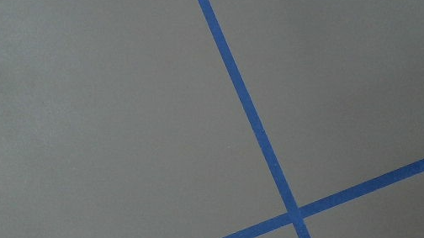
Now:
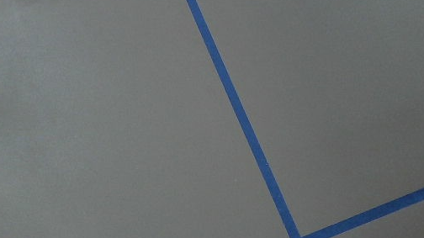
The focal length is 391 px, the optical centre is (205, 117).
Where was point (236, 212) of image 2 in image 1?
[230, 181]
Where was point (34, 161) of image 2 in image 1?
[11, 127]
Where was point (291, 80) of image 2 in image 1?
[291, 40]
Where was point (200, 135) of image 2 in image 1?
[191, 100]
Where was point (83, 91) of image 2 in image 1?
[65, 51]
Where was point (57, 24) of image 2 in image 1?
out of view
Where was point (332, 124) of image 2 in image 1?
[334, 87]
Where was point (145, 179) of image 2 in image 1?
[132, 146]
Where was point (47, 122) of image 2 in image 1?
[25, 85]
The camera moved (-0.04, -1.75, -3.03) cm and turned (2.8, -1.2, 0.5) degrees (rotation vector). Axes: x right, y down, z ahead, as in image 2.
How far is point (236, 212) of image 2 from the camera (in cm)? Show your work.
Match in image 1: (230, 181)
Lens distortion: small
Corrected for the turn = (230, 181) rotated by (-2.8, 1.2, -0.5) degrees = (239, 201)
Shift in y = 201 − 212 = -11 px
Pixels from centre = 201 − 117 = 84 px
Depth = (focal length × move down − pixels from centre × move ahead) / shift = (391 × (-1.75) − 84 × (-3.03)) / (-11) = (-684.25 − (-254.52)) / (-11) = -429.73 / (-11) = 39.1 cm
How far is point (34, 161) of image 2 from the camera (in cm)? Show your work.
Match in image 1: (11, 127)
Lens distortion: small
Corrected for the turn = (11, 127) rotated by (-2.8, 1.2, -0.5) degrees = (21, 148)
Shift in x = 21 − 34 = -13 px
Pixels from centre = 21 − 205 = -184 px
Depth = (focal length × move right − pixels from centre × move ahead) / shift = (391 × (-0.04) − (-184) × (-3.03)) / (-13) = (-15.64 − 557.52) / (-13) = -573.16 / (-13) = 44.1 cm
